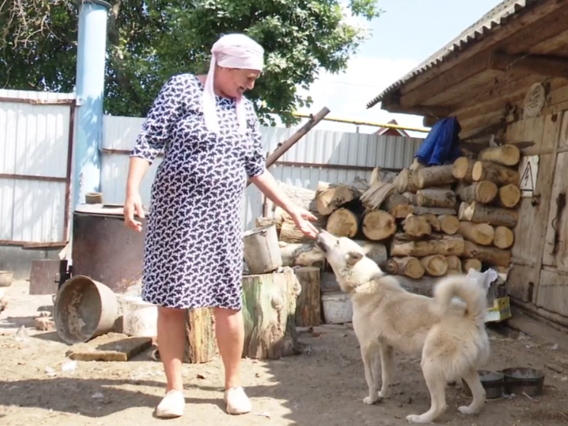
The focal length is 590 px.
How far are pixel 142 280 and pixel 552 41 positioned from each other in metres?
4.29

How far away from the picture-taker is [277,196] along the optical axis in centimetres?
350

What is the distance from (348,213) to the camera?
699 cm

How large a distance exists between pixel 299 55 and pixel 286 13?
0.75 metres

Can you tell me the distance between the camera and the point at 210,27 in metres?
10.6

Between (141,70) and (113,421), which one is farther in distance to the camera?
(141,70)

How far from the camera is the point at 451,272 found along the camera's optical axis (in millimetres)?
6590

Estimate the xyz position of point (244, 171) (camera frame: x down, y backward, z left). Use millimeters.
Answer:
(-236, -3399, 227)

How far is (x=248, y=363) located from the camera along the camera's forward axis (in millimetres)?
4672

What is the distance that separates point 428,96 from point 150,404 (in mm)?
6137

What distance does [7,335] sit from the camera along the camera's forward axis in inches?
209

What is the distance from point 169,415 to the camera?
3217mm

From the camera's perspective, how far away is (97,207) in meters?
6.12

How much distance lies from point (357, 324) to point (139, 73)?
12090 mm

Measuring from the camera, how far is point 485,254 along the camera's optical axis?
669 cm

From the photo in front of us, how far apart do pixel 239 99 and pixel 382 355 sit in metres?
1.93

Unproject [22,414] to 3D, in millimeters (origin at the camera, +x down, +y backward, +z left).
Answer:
(1122, -3319, 1451)

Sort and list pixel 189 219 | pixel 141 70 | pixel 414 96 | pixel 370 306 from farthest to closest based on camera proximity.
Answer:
1. pixel 141 70
2. pixel 414 96
3. pixel 370 306
4. pixel 189 219

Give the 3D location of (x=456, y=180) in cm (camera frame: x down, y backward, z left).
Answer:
(-40, -712, -209)

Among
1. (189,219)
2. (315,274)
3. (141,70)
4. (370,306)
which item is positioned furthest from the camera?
(141,70)

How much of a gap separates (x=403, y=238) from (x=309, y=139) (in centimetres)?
332

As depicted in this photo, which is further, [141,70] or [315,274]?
[141,70]

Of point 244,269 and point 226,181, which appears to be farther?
point 244,269
